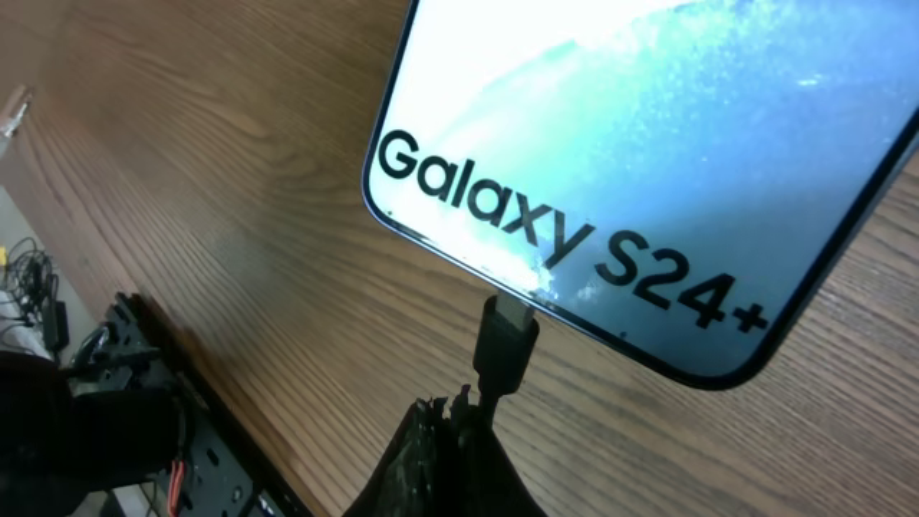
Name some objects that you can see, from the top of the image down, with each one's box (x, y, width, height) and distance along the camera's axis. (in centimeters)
- smartphone: [362, 0, 557, 389]; 6.8 cm
- tangled black cable: [0, 237, 59, 93]; 224.5 cm
- black power adapter: [42, 299, 28, 54]; 206.8 cm

